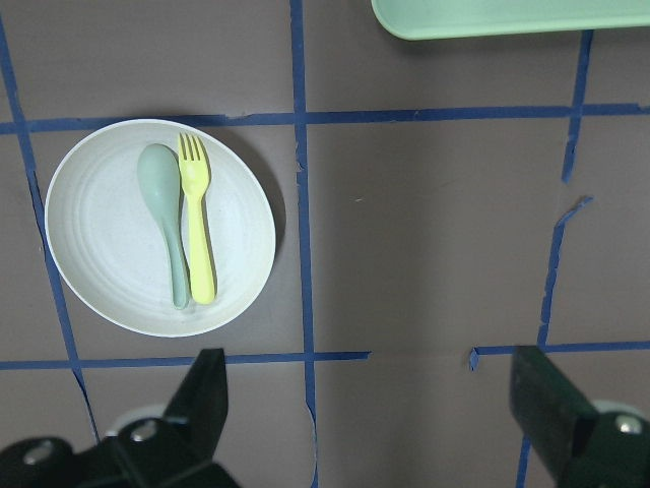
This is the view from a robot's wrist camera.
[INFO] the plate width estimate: 19.6 cm
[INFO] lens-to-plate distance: 43.6 cm
